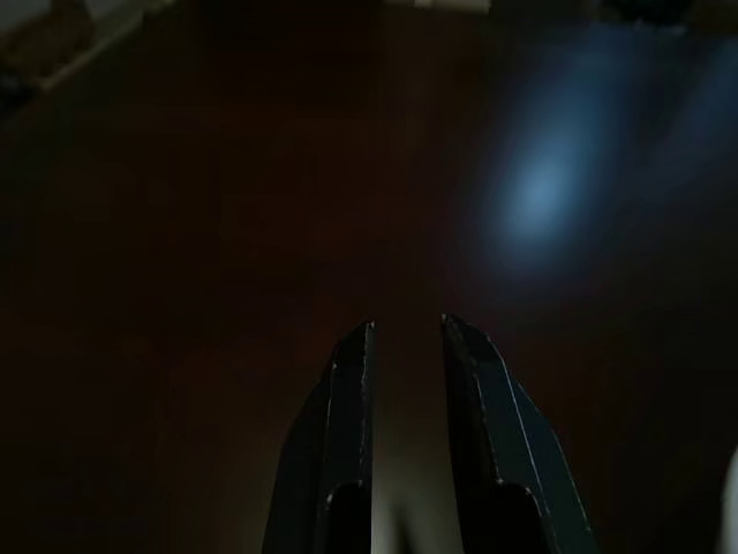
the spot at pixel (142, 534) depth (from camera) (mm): 153
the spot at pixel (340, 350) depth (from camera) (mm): 91
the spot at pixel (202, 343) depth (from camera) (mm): 214
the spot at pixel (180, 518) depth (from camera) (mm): 157
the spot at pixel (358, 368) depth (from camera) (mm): 85
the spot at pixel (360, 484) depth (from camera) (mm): 65
